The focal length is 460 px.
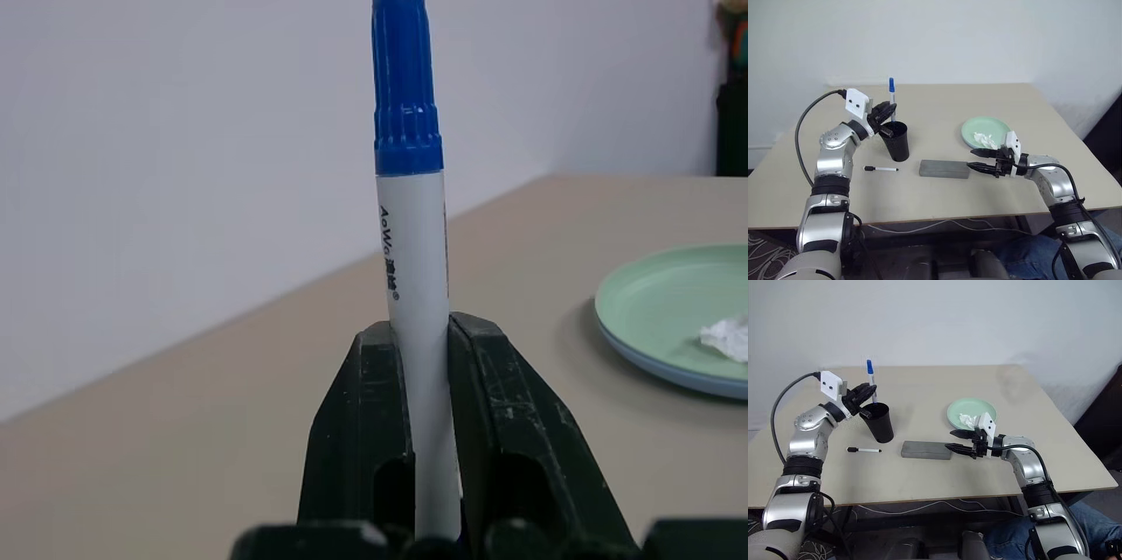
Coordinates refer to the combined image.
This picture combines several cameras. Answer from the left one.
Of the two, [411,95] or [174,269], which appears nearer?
[411,95]

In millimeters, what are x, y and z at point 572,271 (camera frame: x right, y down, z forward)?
(206, -12, 477)

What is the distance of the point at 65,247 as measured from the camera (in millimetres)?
468

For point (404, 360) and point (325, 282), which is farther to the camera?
point (325, 282)

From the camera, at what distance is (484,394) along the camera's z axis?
7.0 cm

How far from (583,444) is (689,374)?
0.923ft

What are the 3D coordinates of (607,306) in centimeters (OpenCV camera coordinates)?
(19.5, 2.1, 38.2)

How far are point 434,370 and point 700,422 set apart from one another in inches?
10.26

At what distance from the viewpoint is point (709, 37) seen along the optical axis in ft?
3.257

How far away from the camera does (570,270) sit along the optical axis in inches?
18.92

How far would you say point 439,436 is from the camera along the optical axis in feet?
0.317

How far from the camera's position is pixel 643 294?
1.304 feet

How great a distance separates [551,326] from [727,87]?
43.02 inches

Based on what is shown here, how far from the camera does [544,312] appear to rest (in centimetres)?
42.0

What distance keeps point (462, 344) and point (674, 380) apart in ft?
0.918

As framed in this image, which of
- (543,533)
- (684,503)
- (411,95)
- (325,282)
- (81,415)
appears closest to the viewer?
(543,533)

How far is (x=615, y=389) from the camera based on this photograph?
31.0 centimetres

